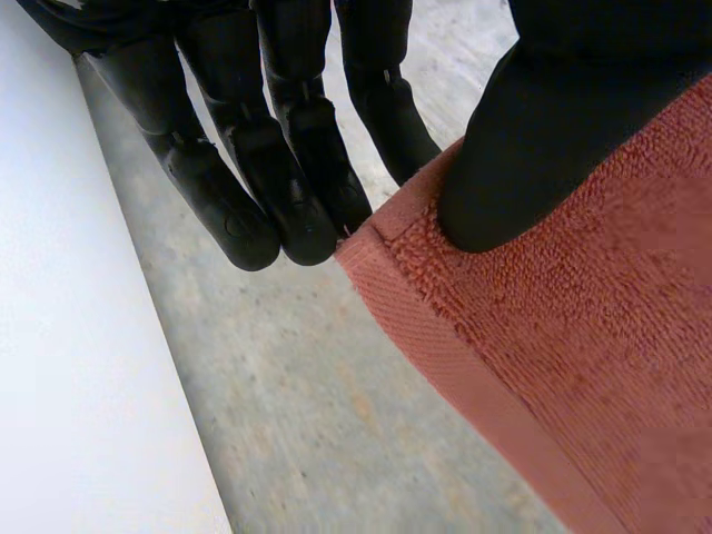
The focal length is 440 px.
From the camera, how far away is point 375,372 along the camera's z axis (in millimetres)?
553

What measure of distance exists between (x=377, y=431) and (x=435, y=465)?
78 mm

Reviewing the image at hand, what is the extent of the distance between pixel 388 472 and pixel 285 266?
0.305 metres

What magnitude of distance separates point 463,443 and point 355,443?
130 millimetres

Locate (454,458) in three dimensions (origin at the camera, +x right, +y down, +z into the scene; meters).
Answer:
(0.112, 0.216, 0.498)

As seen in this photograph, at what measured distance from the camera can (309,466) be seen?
54.4 cm

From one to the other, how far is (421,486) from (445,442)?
0.057 metres

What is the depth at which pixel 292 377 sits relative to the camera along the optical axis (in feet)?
1.913

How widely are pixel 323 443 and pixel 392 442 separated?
3.49 inches

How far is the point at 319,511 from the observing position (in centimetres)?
52.6

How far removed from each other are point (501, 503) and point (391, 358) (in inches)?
7.84

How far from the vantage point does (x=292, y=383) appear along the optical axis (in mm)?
581

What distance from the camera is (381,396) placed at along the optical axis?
0.543m

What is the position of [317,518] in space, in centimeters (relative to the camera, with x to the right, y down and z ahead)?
(-4.8, 30.0, 52.4)

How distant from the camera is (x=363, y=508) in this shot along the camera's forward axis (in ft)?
1.677

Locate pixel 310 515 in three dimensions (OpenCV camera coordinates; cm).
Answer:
(-5.6, 29.8, 52.7)

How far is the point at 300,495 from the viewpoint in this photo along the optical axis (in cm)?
53.7

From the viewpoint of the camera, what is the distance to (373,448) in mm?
528
